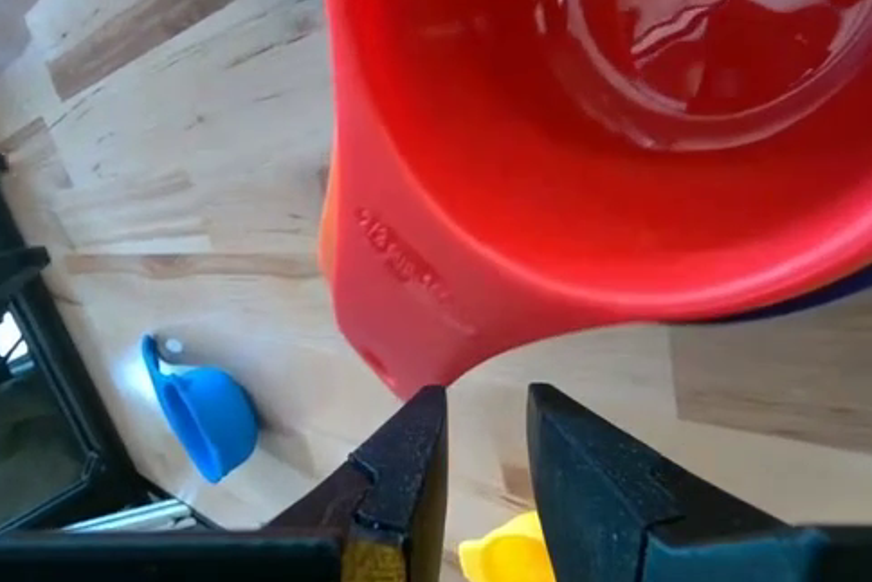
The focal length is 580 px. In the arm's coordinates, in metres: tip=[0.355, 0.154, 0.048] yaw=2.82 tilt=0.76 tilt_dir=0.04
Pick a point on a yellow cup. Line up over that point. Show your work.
Yellow cup: pixel (505, 561)
Going straight down, the gripper lands at: (628, 290)
Offset right in the picture ≈ -0.011 m
Offset up in the picture ≈ -0.097 m
Picture right, in the arm's axes = (cos(yaw), sin(yaw)) = (cos(2.82), sin(2.82)) = (-0.949, 0.316)
Picture up, in the arm's axes = (-sin(yaw), cos(yaw)) = (-0.316, -0.949)
Move = offset right · picture right + offset up · picture up = -0.011 · (-0.949, 0.316) + (-0.097) · (-0.316, -0.949) = (0.041, 0.089) m
New position = tip + move = (0.355, 0.154) + (0.041, 0.089) = (0.396, 0.243) m
Length of the move = √(0.041² + 0.089²) = 0.098 m
Lined up to begin with (within 0.02 m)? 0.098 ≥ 0.02, so no
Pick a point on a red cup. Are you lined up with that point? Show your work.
Red cup: pixel (636, 150)
Going straight down, the gripper lands at: (628, 290)
Offset right in the picture ≈ 0.002 m
Offset up in the picture ≈ 0.041 m
Picture right, in the arm's axes = (cos(yaw), sin(yaw)) = (cos(2.82), sin(2.82)) = (-0.949, 0.316)
Picture up, in the arm's axes = (-sin(yaw), cos(yaw)) = (-0.316, -0.949)
Move = offset right · picture right + offset up · picture up = 0.002 · (-0.949, 0.316) + 0.041 · (-0.316, -0.949) = (-0.015, -0.038) m
New position = tip + move = (0.355, 0.154) + (-0.015, -0.038) = (0.340, 0.116) m
Length of the move = √((-0.015)² + (-0.038)²) = 0.041 m
Lined up (within 0.02 m)? 0.041 ≥ 0.02, so no
